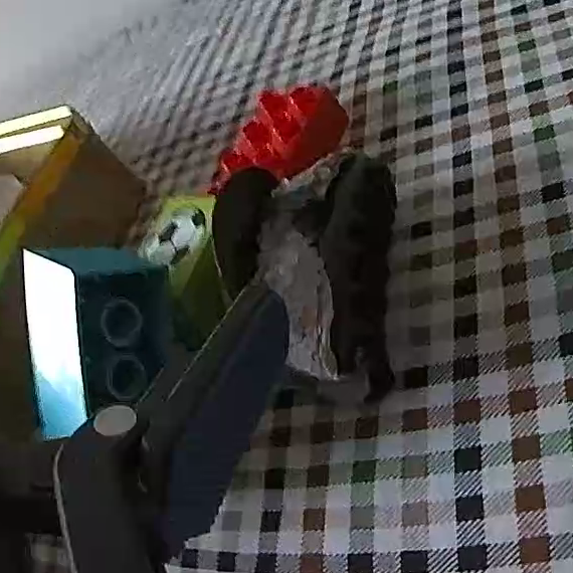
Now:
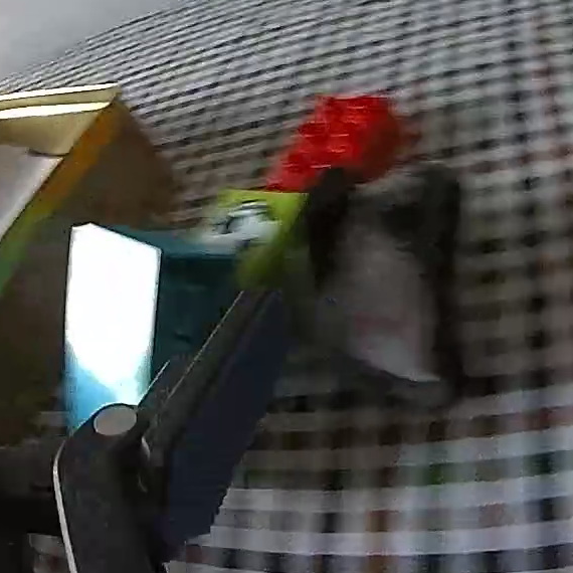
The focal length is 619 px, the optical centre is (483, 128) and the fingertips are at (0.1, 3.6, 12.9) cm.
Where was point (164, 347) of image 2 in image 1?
[106, 360]
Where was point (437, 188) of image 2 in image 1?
[350, 178]
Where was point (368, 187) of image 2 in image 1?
[292, 182]
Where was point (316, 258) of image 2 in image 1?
[228, 262]
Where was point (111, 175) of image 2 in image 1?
[75, 196]
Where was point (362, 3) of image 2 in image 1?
out of view
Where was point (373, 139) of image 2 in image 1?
[304, 131]
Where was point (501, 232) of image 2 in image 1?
[434, 214]
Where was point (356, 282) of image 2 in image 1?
[273, 282]
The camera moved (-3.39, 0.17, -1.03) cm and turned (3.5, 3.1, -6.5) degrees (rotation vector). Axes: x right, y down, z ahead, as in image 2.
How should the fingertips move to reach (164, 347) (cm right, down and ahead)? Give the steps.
In image 1: (106, 360)
Lens distortion: too large to triangulate
Depth ~ 12.7 cm
Right of the camera ~ -7.6 cm
Down from the camera ~ 5.2 cm
Offset = (right, down, depth) - fingertips = (-7.6, 5.2, 12.7) - (0.1, 3.6, 12.9) = (-7.7, 1.6, -0.2) cm
Between the fingers? no
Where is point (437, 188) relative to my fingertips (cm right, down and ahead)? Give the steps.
In image 1: (350, 178)
Lens distortion: small
Corrected for the turn = (350, 178) rotated by (-3.5, -3.1, 6.5) degrees = (307, 200)
Shift in x = 307 - 437 = -130 px
Pixels from centre = 307 - 483 = -176 px
Depth = (focal length * move right - pixels from centre * move ahead) / shift = (619 * (-3.39) - (-176) * (-1.03)) / (-130) = (-2098.41 - 181.28) / (-130) = -2279.69 / (-130) = 17.5 cm
Right of the camera = (x - centre x) * depth / focal length = (437 - 483) * 17.5 / 619 = -1.3 cm
Down from the camera = (y - centre y) * depth / focal length = (188 - 128) * 17.5 / 619 = 1.7 cm
Offset = (right, down, depth) - fingertips = (-1.3, 1.7, 17.5) - (0.1, 3.6, 12.9) = (-1.4, -1.9, 4.6) cm
Between the fingers? no
